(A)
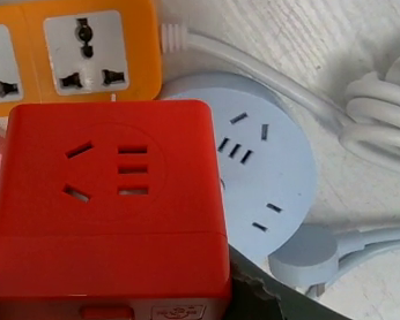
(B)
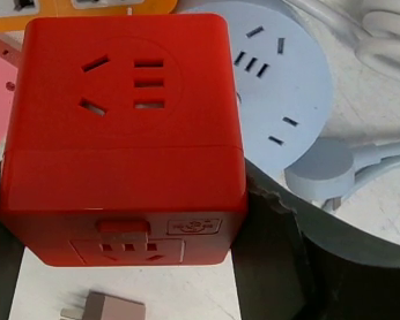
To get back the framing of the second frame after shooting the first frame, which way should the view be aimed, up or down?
down
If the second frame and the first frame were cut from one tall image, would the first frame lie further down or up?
up
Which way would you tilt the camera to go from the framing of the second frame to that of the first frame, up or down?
up
